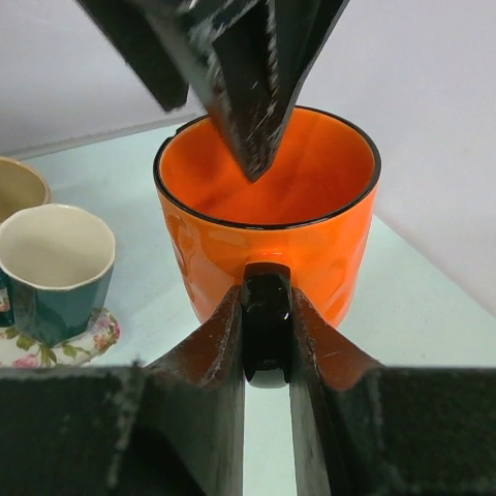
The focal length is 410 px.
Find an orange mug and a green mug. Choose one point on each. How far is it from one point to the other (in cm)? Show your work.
Orange mug: at (207, 221), depth ≈ 13.1 cm
Green mug: at (53, 250), depth ≈ 32.2 cm
Difference in the image plane ≈ 15.4 cm
Depth difference = 32.2 − 13.1 = 19.1 cm
Total distance = √(difference in the image plane² + depth difference²) = √(15.4² + 19.1²) = 24.5 cm
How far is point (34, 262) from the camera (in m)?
0.307
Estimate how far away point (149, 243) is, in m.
0.483
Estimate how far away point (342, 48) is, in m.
0.649
